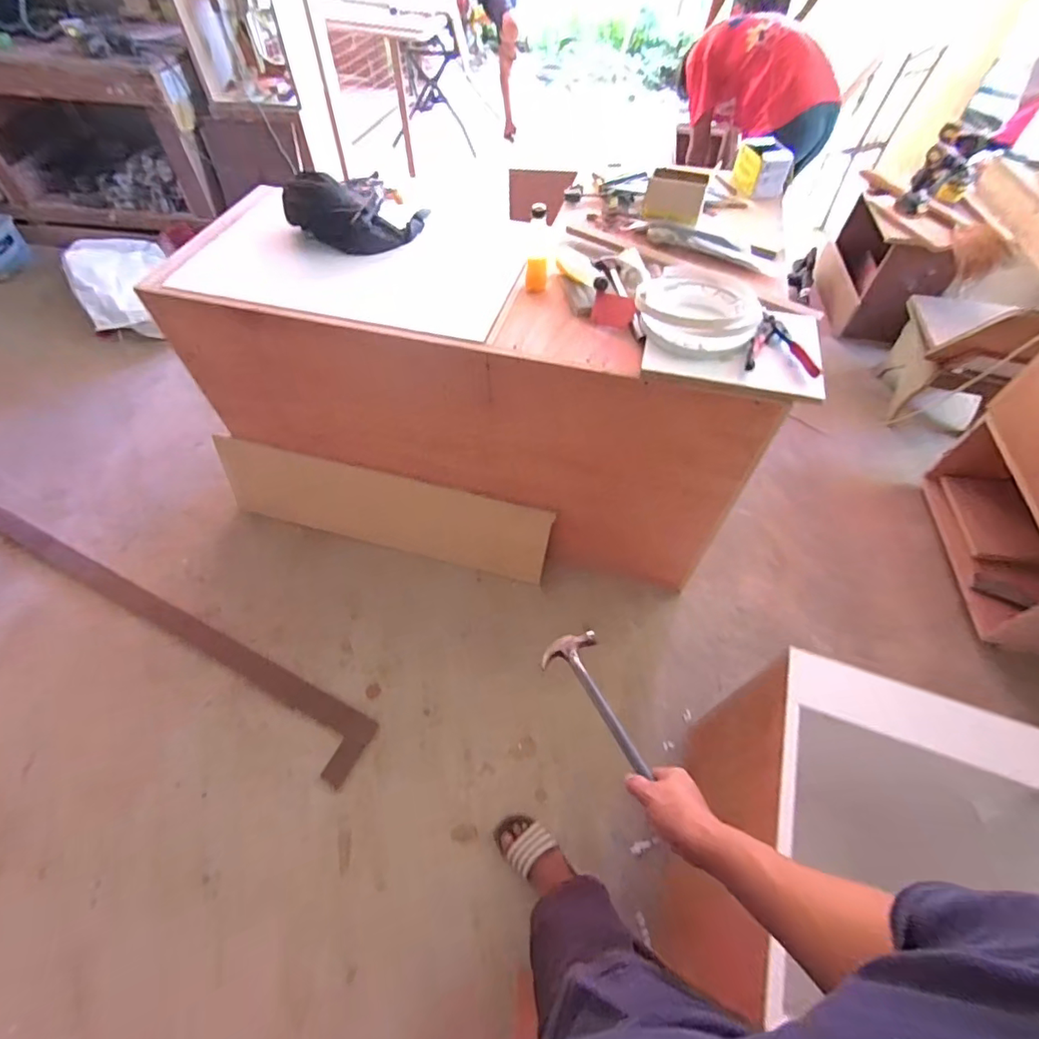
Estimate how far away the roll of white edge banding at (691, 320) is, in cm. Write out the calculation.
Opposite edges: (634, 298), (761, 323)
Actual span ≈ 27.3 cm
Span in pixels = √((761 − 634)² + (323 − 298)²) = 129 px
Focal length ≈ 500 px
Depth = focal length × actual span ÷ span in pixels = 500 × 27.3 ÷ 129 = 105.8 cm
